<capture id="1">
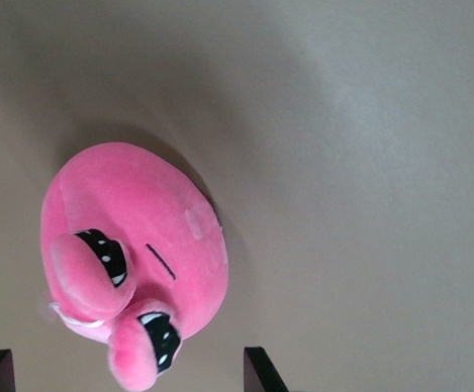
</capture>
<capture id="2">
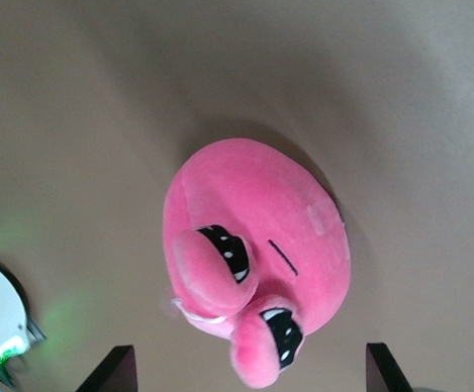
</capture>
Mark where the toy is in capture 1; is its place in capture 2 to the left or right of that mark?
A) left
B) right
B
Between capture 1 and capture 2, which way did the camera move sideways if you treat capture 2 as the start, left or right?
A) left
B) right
B
